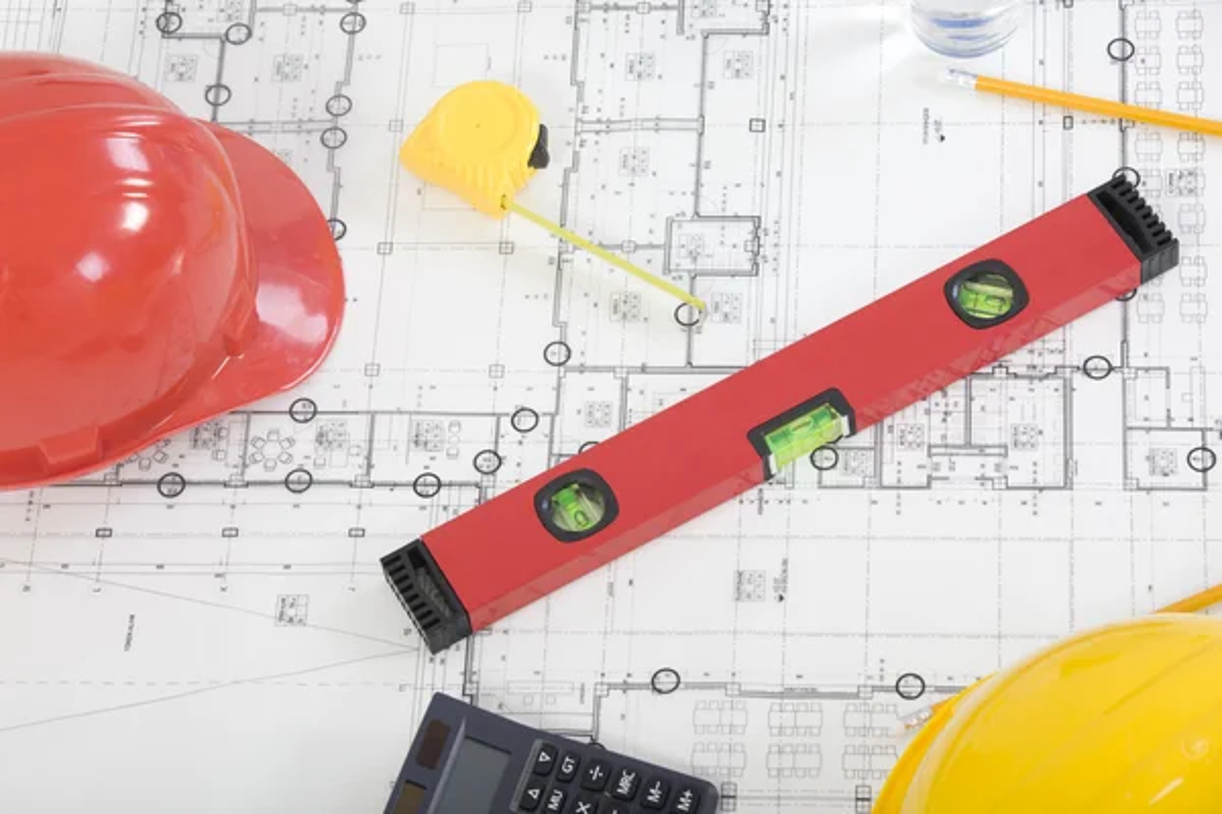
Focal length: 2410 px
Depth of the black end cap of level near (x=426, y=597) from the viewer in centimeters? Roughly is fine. 113 centimeters
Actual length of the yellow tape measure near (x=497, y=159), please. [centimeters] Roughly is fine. 17 centimeters
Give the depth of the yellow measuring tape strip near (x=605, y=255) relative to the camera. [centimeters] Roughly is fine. 118 centimeters
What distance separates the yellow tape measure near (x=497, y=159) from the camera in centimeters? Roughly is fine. 119 centimeters
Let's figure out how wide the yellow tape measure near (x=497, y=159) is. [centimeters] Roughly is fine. 6 centimeters
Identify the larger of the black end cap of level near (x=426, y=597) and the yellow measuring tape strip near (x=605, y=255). the yellow measuring tape strip
